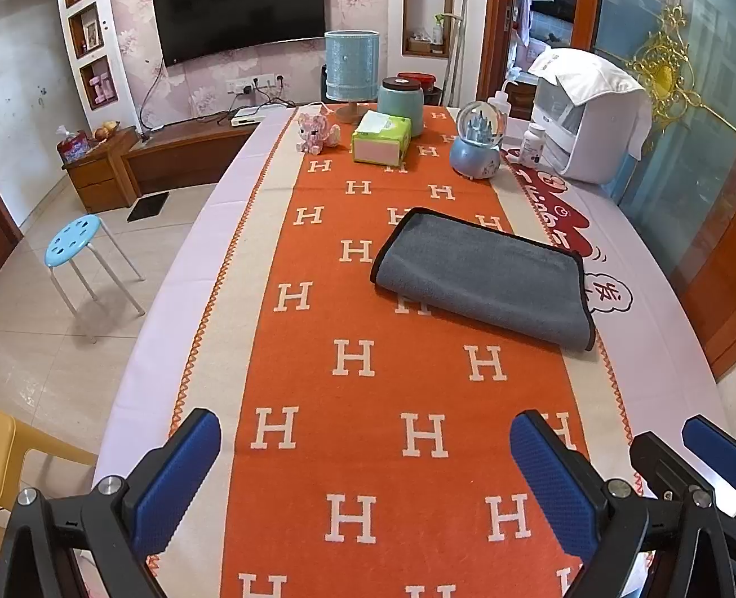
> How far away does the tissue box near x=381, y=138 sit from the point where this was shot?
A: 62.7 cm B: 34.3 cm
A
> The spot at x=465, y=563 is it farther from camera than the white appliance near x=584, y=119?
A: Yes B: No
B
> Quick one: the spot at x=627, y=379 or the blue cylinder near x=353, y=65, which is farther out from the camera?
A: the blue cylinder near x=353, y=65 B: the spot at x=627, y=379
A
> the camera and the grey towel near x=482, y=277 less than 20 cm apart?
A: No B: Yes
A
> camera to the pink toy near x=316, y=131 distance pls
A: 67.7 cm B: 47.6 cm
A
